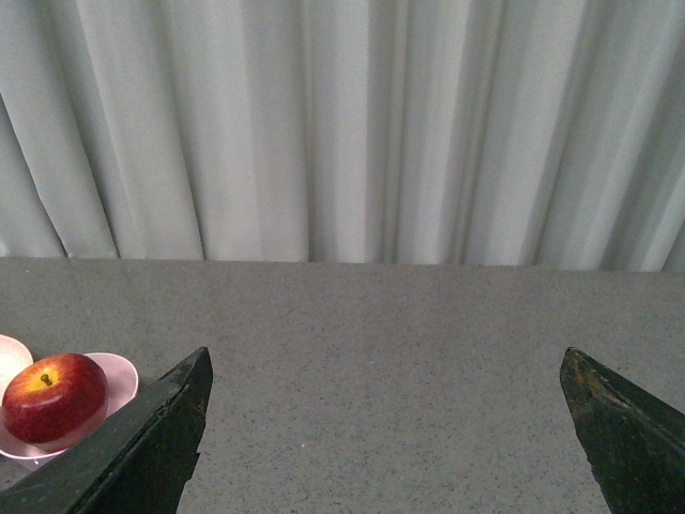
Query: The gripper must shift which way to line up with the bowl seen at (122, 375), left or right?
Result: left
Query: Could you tell me how far to the left or right the apple is from the fingers in centimetres?
Result: 25.3 left
Query: How far ahead of the fingertips is the bowl seen at (122, 375), measured along the gripper's pointing direction in centimetres?
Result: 24.2
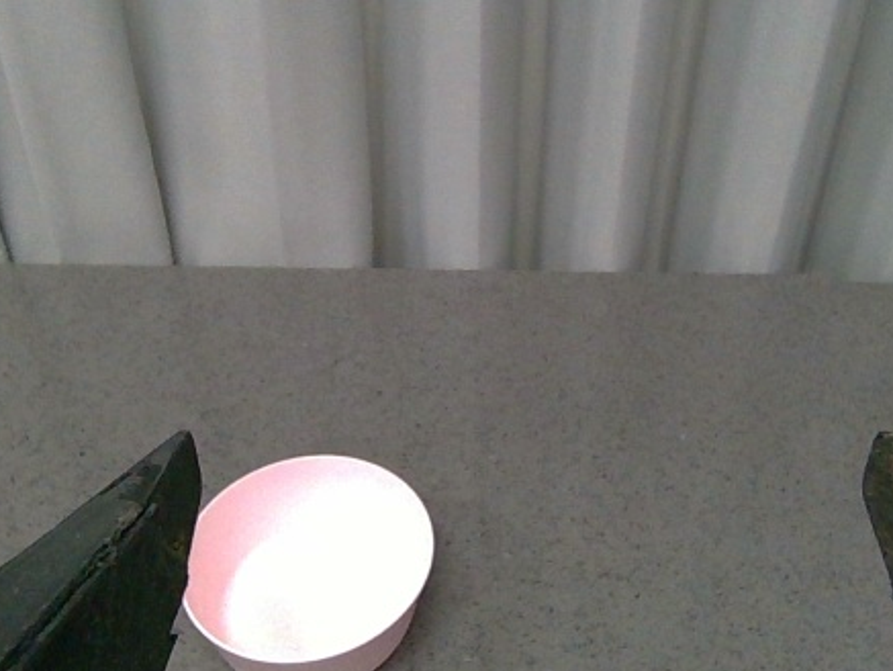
Query: The gripper must shift which way to line up with the pale pink bowl seen at (313, 551), left or right?
Result: left
Query: How far ahead of the fingertips is the pale pink bowl seen at (313, 551), measured along the gripper's pointing direction in centimetres?
Result: 23.2
